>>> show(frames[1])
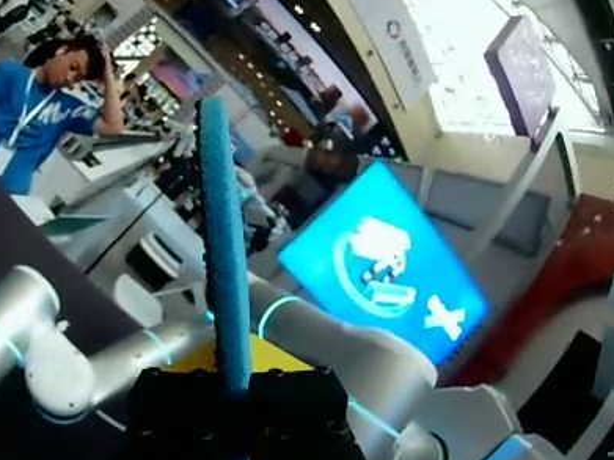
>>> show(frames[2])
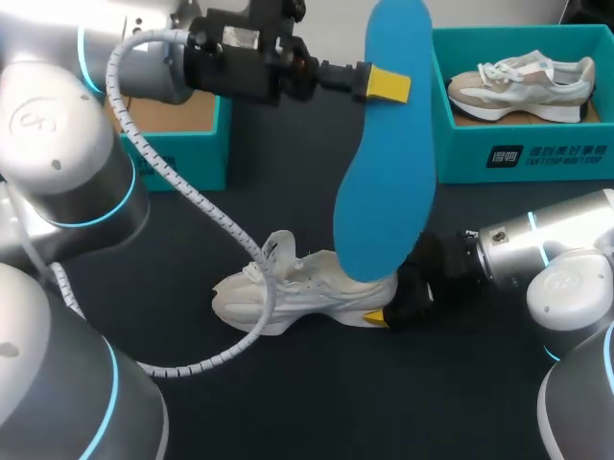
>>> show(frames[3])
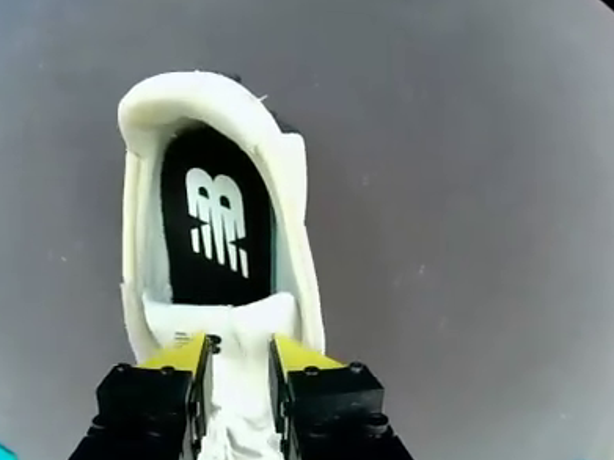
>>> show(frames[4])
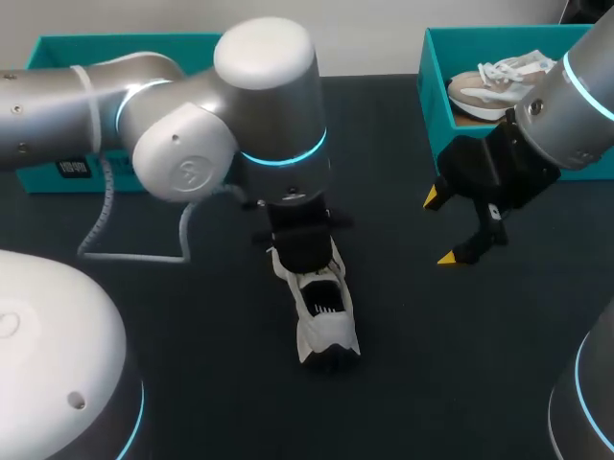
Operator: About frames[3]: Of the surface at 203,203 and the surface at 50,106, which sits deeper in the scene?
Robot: The surface at 50,106.
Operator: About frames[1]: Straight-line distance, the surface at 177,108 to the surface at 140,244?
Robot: About 419 cm.
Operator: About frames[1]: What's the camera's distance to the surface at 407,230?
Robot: About 152 cm.
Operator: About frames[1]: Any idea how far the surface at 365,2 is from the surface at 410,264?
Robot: About 618 cm.
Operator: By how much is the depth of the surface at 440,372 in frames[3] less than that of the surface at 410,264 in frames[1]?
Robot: 130 cm.
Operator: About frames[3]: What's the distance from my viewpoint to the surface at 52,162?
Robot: About 20 cm.
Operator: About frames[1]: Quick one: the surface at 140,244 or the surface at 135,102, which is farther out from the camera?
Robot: The surface at 135,102.
